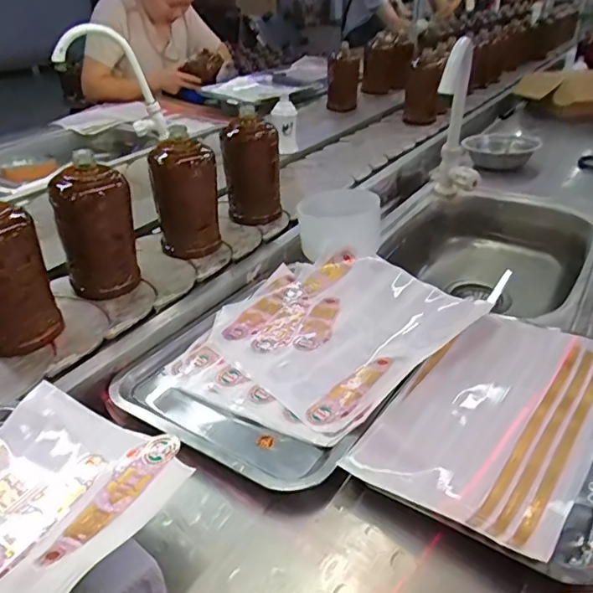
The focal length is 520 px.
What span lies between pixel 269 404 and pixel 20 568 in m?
0.255

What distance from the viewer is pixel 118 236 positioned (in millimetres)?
672

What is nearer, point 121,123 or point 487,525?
point 487,525

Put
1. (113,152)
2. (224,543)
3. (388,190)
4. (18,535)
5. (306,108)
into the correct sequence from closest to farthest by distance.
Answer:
(18,535)
(224,543)
(388,190)
(113,152)
(306,108)

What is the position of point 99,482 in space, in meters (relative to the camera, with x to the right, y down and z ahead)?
(-0.151, 0.142, 0.401)

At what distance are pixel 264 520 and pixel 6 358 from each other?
368 millimetres

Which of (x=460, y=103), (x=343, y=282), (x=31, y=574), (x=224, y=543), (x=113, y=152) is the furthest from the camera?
(x=113, y=152)

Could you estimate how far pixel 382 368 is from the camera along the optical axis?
57.1cm

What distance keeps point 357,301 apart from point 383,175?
49.8cm

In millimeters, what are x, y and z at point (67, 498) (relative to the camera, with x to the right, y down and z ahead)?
(-172, 152, 394)

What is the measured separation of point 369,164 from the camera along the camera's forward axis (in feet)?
3.921

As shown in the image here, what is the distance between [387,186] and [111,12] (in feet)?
4.002

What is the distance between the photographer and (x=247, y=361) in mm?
600

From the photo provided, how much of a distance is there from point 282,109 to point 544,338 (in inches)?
31.36

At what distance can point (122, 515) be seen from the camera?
1.191 ft

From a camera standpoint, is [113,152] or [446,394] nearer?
[446,394]

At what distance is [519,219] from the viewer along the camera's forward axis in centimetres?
107.6

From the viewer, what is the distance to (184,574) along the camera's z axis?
39.6 centimetres

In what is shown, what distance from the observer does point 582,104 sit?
1.786 meters

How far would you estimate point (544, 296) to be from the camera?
991 mm

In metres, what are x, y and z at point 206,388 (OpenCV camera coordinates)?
(-0.097, 0.099, 0.567)

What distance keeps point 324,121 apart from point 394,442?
4.462 feet

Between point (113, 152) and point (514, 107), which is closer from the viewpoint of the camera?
point (113, 152)
